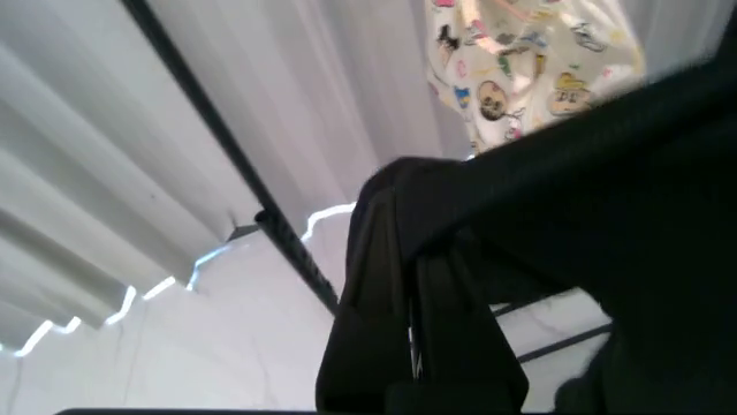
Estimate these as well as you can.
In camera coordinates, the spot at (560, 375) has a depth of 37.5 inches.
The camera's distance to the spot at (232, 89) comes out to 44.6 inches.
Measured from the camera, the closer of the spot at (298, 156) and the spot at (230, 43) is the spot at (230, 43).
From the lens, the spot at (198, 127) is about 46.7 inches away.
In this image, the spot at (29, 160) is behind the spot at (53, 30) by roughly 6.1 inches.
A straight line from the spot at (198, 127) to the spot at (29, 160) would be 18.2 inches long.
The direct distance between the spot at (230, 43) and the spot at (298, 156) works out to 18.3 inches.
